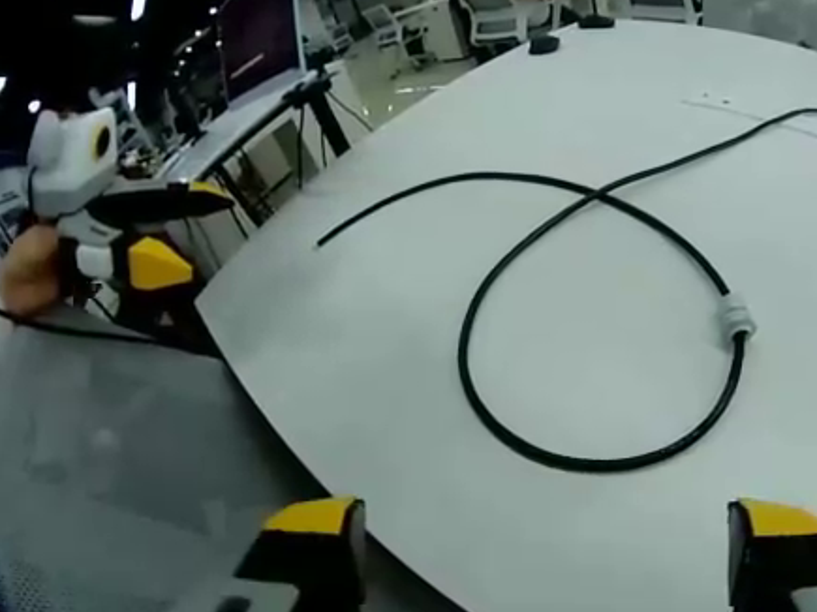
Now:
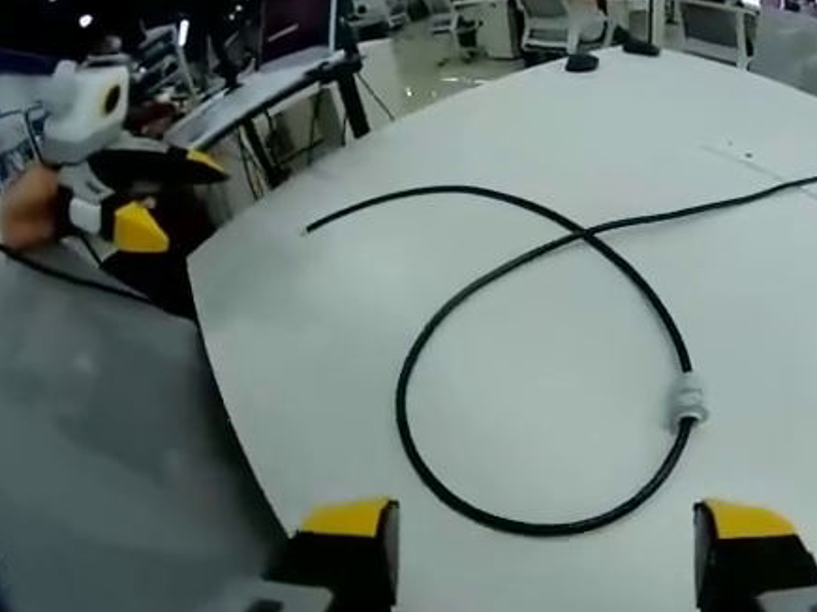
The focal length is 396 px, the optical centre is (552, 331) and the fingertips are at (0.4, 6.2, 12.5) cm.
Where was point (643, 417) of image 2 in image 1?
[696, 342]
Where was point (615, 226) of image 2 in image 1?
[623, 182]
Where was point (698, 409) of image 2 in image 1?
[747, 322]
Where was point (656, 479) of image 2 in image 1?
[725, 395]
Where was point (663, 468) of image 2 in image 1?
[728, 386]
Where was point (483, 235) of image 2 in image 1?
[499, 213]
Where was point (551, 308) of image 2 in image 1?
[585, 265]
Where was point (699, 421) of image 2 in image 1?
[750, 334]
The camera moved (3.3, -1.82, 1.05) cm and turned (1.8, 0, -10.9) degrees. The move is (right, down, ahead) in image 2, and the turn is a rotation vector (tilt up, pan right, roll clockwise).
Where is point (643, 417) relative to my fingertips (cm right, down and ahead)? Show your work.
Match in image 1: (696, 342)
Lens distortion: too large to triangulate
Depth by eye ≈ 22.4 cm
Right of the camera ≈ 5.3 cm
Down from the camera ≈ 5.1 cm
Offset = (right, down, depth) - fingertips = (5.3, 5.1, 22.4) - (0.4, 6.2, 12.5) = (4.9, -1.1, 9.9) cm
Would the fingertips close on that exact spot? no
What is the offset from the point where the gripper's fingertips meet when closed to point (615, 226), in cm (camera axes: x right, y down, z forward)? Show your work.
Match in image 1: (623, 182)
Lens distortion: too large to triangulate
Depth by eye ≈ 32.7 cm
Right of the camera ≈ 5.4 cm
Down from the camera ≈ -9.0 cm
Offset = (right, down, depth) - fingertips = (5.4, -9.0, 32.7) - (0.4, 6.2, 12.5) = (5.0, -15.2, 20.2) cm
Would the fingertips close on that exact spot? no
